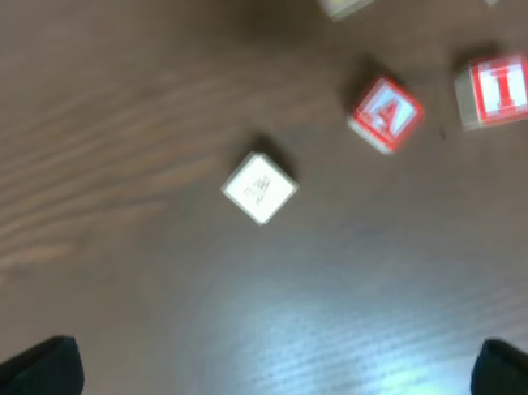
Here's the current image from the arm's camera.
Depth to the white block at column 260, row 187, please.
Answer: 24.7 cm
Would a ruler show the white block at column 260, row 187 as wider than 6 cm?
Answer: no
